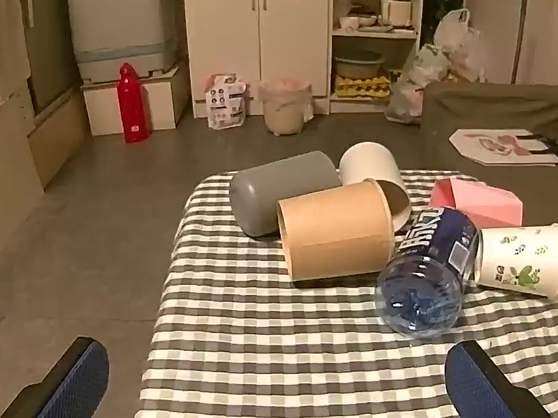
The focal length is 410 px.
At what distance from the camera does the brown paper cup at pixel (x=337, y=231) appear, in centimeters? Roughly 32.9 centimeters.
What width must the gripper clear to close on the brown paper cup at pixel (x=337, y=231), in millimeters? Best guess: 91 millimeters.
